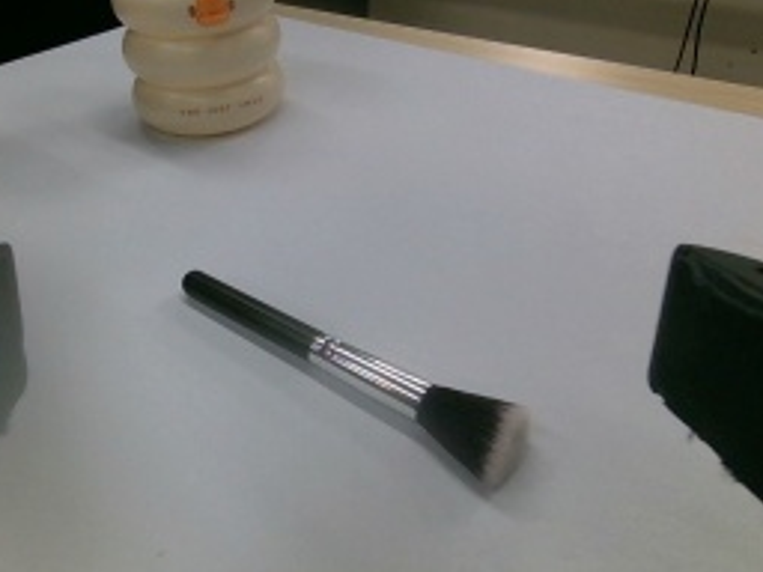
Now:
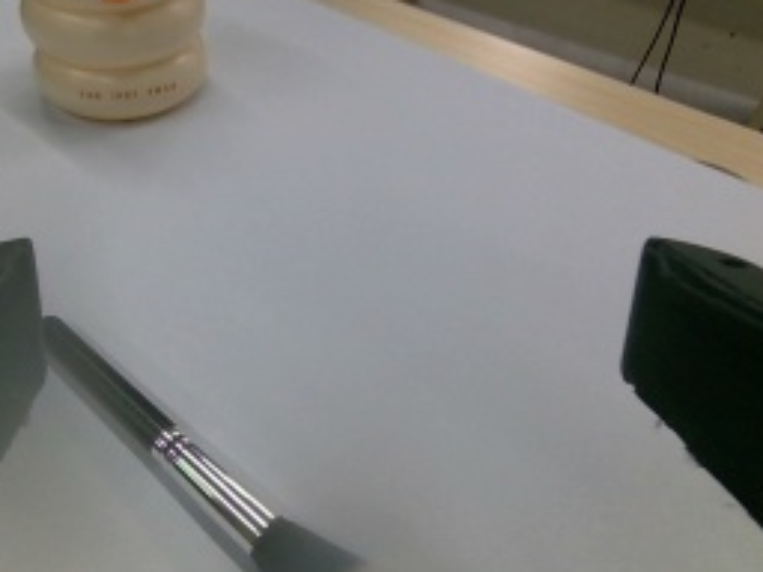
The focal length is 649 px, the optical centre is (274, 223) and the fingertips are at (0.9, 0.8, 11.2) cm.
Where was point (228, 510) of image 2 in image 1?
[387, 386]
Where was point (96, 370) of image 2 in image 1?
[246, 304]
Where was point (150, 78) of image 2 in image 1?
[240, 93]
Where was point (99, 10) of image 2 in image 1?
[196, 35]
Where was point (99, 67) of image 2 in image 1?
[196, 86]
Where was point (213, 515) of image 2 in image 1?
[373, 393]
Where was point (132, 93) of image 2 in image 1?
[226, 107]
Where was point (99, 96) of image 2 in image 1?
[198, 112]
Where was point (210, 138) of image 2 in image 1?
[296, 141]
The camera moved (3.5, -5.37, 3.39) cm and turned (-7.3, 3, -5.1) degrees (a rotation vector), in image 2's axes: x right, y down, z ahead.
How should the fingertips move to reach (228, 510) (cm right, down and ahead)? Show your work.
In image 1: (387, 386)
Lens distortion: small
Without the rotation = (387, 386) rotated by (7.3, -3, 5.1) degrees = (339, 307)
Disparity in y = 307 - 510 = -203 px
Pixels from centre = 307 - 223 = 84 px
Depth = (focal length * move down - pixels from centre * move ahead) / disparity = (649 * (-5.37) - 84 * 3.39) / (-203) = (-3485.13 - 284.76) / (-203) = -3769.89 / (-203) = 18.6 cm
Right of the camera = (x - centre x) * depth / focal length = (228 - 274) * 18.6 / 649 = -1.3 cm
Down from the camera = (y - centre y) * depth / focal length = (510 - 223) * 18.6 / 649 = 8.2 cm
Offset = (right, down, depth) - fingertips = (-1.3, 8.2, 18.6) - (0.9, 0.8, 11.2) = (-2.2, 7.4, 7.4) cm
If I closed now, would that point be between the fingertips? no
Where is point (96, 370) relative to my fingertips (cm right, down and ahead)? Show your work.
In image 1: (246, 304)
Lens distortion: small
Without the rotation = (246, 304) rotated by (7.3, -3, 5.1) degrees = (209, 217)
Disparity in y = 217 - 370 = -153 px
Pixels from centre = 217 - 223 = -6 px
Depth = (focal length * move down - pixels from centre * move ahead) / disparity = (649 * (-5.37) - (-6) * 3.39) / (-153) = (-3485.13 - (-20.34)) / (-153) = -3464.79 / (-153) = 22.6 cm
Right of the camera = (x - centre x) * depth / focal length = (96 - 274) * 22.6 / 649 = -6.2 cm
Down from the camera = (y - centre y) * depth / focal length = (370 - 223) * 22.6 / 649 = 5.1 cm
Offset = (right, down, depth) - fingertips = (-6.2, 5.1, 22.6) - (0.9, 0.8, 11.2) = (-7.1, 4.3, 11.4) cm
If I closed now, would that point be between the fingertips? no
